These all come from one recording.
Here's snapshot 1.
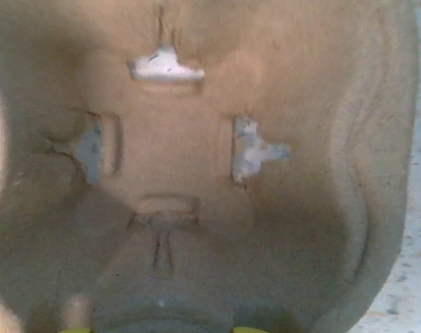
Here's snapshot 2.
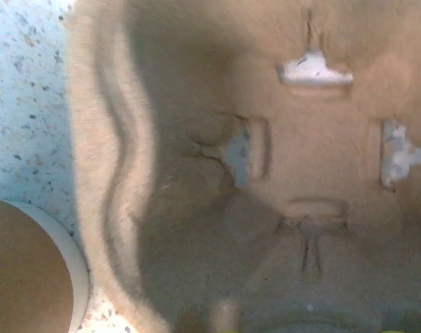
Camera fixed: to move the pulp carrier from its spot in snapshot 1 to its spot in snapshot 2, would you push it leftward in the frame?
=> No.
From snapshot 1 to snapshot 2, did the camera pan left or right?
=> Left.
